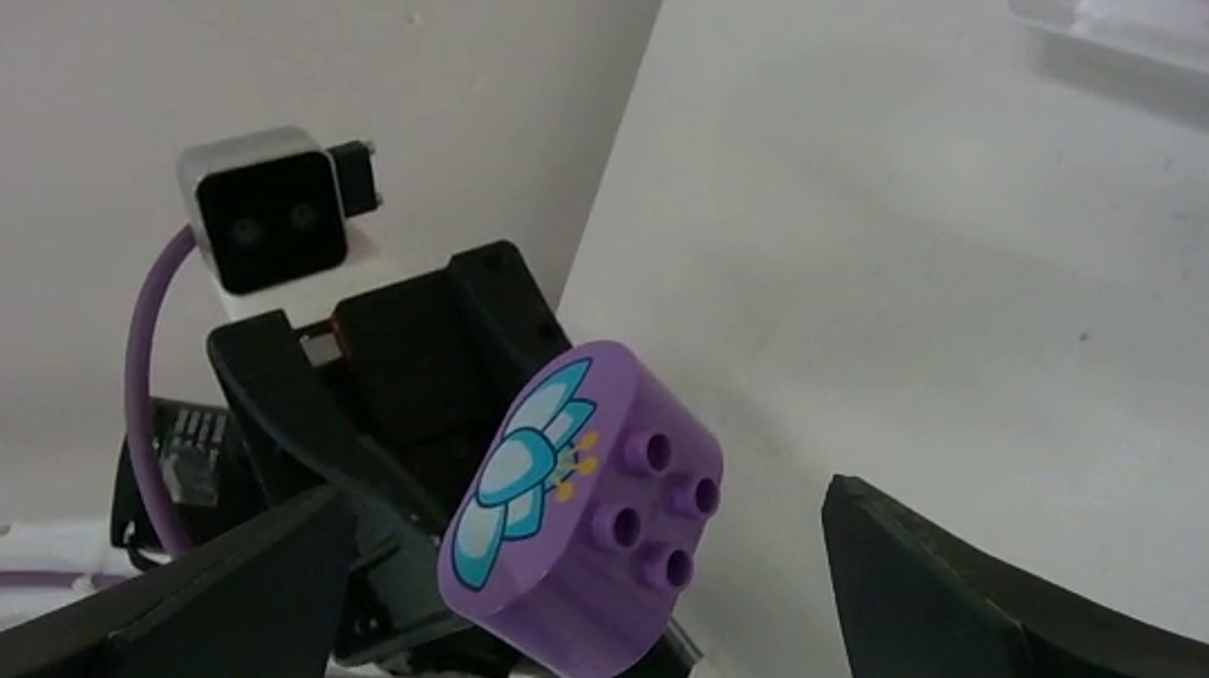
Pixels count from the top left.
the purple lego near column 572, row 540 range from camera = 157 millimetres
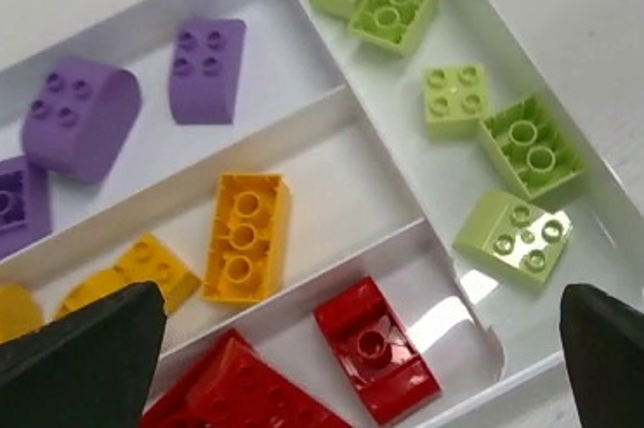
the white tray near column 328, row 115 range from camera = 341 millimetres
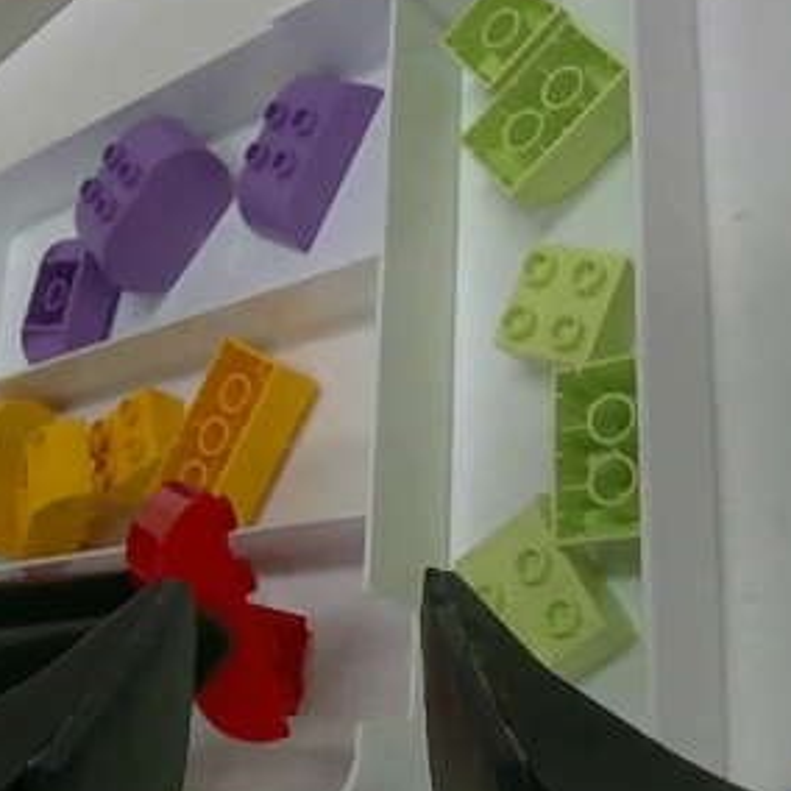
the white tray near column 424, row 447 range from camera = 319 millimetres
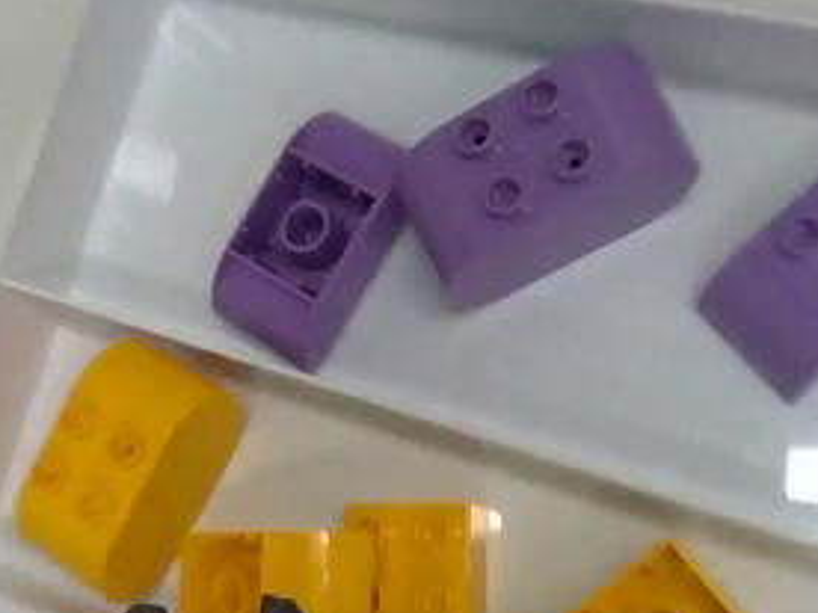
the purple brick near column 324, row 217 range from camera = 293 millimetres
